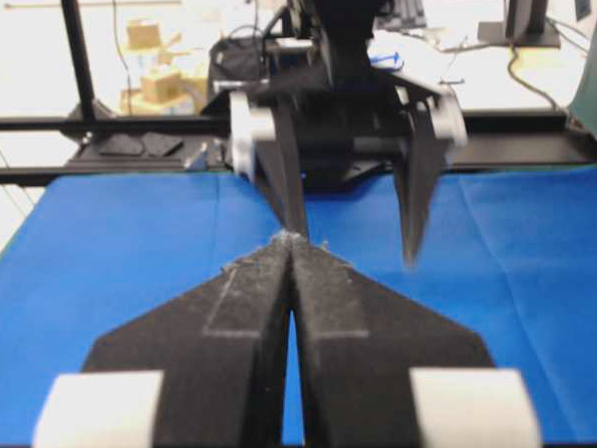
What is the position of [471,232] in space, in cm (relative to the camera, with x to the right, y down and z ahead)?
(18.3, 0.9, 68.5)

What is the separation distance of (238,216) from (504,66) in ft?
2.423

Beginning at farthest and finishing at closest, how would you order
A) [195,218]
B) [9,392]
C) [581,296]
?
1. [195,218]
2. [581,296]
3. [9,392]

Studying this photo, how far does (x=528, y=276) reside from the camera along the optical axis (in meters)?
0.620

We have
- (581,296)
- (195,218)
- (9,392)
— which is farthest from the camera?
(195,218)

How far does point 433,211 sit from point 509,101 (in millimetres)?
448

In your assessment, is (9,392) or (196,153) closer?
(9,392)

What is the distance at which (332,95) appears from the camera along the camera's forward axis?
349 millimetres

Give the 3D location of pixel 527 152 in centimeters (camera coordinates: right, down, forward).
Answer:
(30.4, -9.5, 86.3)

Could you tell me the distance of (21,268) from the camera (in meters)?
0.638

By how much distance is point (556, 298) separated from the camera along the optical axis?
0.591 meters

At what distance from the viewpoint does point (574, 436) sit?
0.459m

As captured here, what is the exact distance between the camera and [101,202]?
0.745 m

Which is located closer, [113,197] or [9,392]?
[9,392]

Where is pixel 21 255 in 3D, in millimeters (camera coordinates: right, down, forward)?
(-282, 32, 657)

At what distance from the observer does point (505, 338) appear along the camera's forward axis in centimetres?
54.5

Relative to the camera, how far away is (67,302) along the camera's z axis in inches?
23.26

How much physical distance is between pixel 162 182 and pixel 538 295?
1.454 feet

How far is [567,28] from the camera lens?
142.6 centimetres

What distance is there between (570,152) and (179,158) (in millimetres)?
516

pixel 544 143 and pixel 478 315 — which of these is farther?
pixel 544 143

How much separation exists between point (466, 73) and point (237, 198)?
0.636 metres

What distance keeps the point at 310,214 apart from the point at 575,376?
32.0 centimetres
